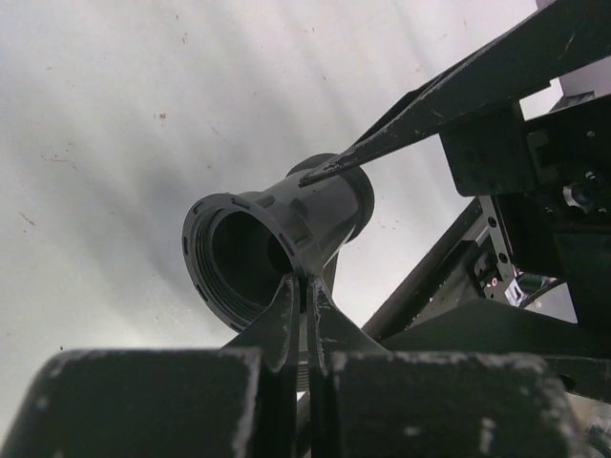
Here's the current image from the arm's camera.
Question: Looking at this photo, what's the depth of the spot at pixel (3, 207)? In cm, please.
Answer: Approximately 21.1 cm.

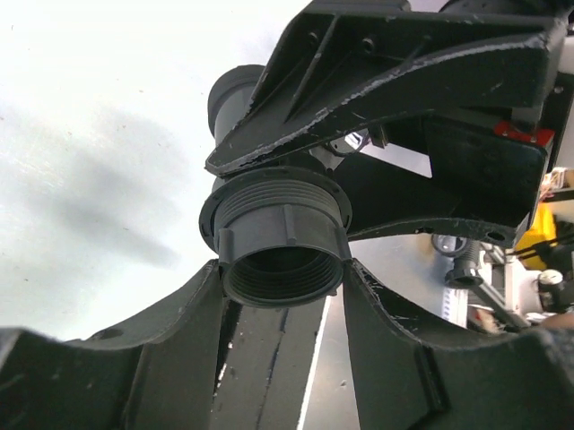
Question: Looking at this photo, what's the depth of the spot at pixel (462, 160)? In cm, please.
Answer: Approximately 16.3 cm.

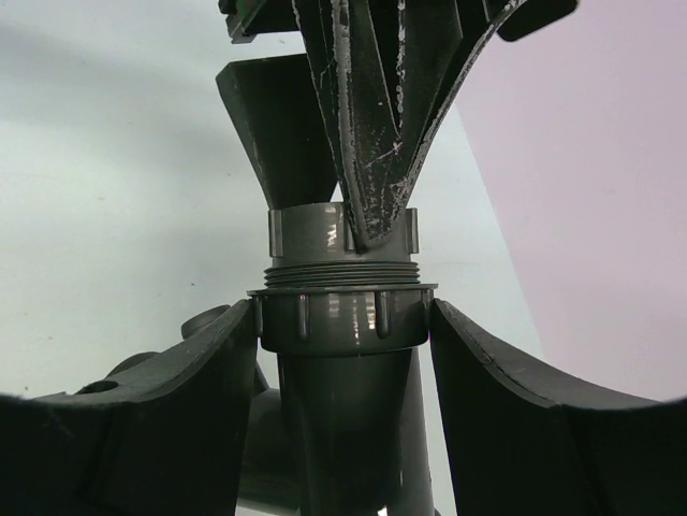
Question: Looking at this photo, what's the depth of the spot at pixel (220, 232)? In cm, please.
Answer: Approximately 40.6 cm.

